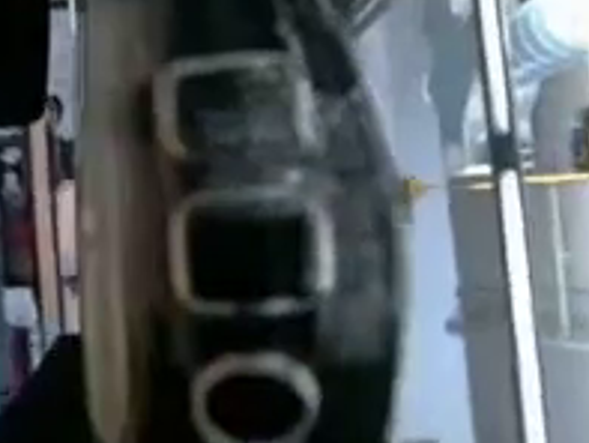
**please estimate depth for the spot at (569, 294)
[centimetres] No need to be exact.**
Around 402cm

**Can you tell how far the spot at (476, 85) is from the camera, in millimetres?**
Around 4163mm

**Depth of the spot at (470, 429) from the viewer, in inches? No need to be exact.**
Around 168in

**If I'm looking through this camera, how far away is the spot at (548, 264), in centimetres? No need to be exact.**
Around 412cm

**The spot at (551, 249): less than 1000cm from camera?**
Yes

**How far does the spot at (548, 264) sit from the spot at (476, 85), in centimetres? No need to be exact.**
Around 76cm

